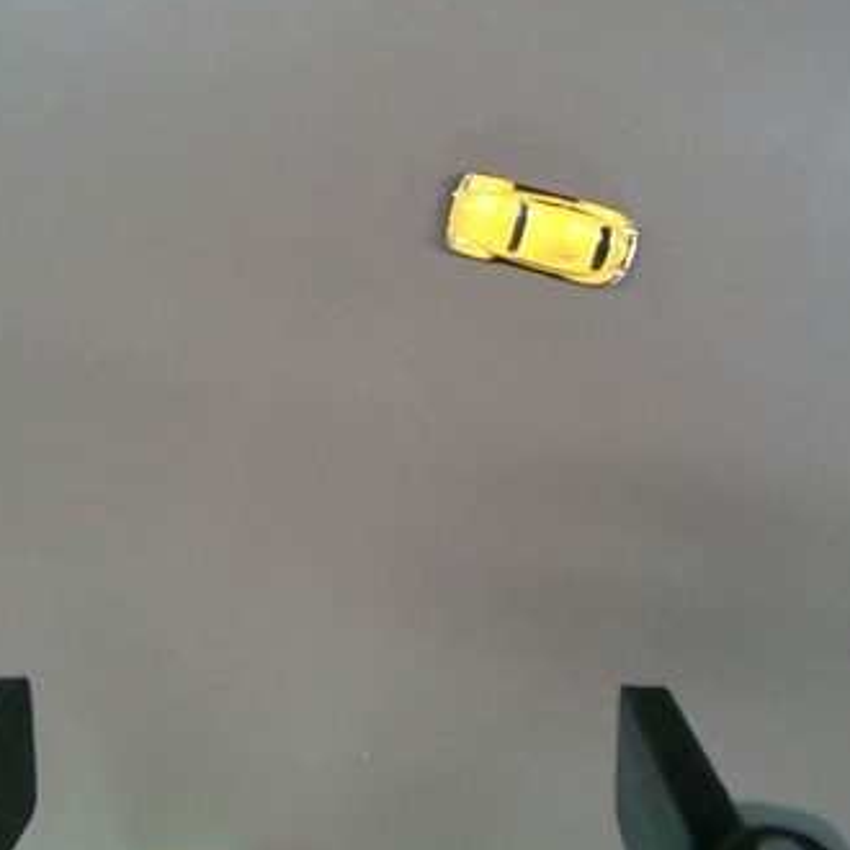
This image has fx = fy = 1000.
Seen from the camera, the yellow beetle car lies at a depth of 56 centimeters.
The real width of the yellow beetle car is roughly 4 centimeters.
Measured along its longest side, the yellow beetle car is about 11 centimeters.
